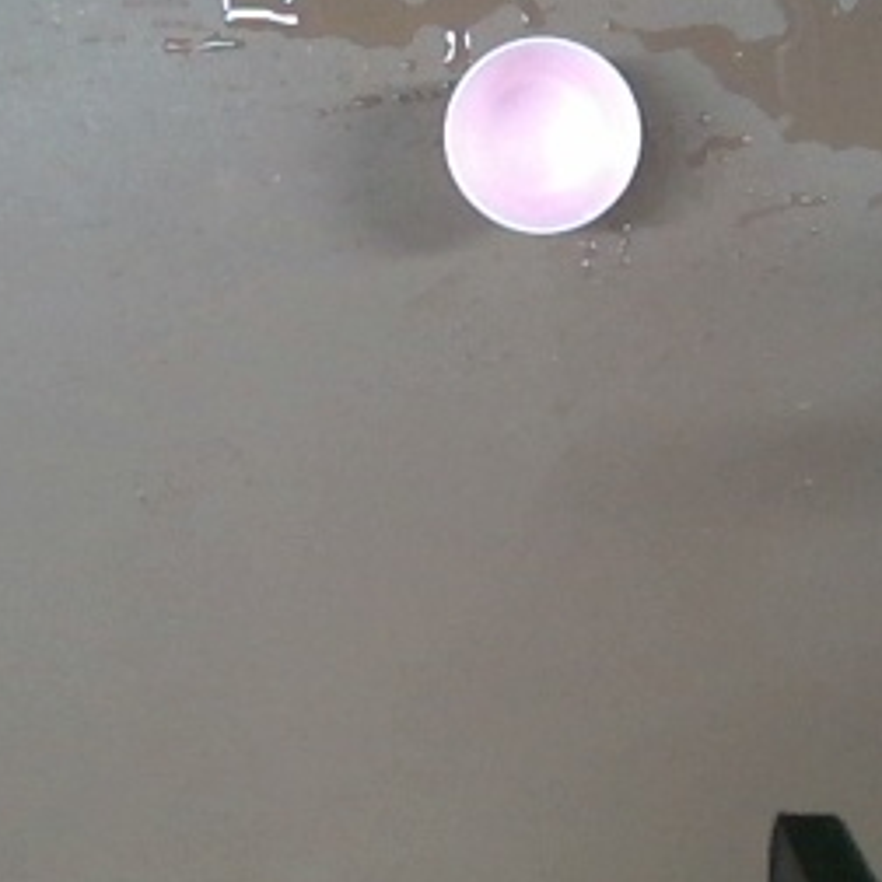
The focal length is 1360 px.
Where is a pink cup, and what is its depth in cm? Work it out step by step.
Location: (544, 124)
Endpoints: (542, 36), (542, 232)
Size in pixels = 232 - 36 = 196 px
Actual size ≈ 8.0 cm
Distance from the camera = focal length · actual size / size in pixels = 1360 · 8.0 / 196 = 55.5 cm
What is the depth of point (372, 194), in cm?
62.0
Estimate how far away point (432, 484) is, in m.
0.644
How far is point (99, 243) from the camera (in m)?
0.624
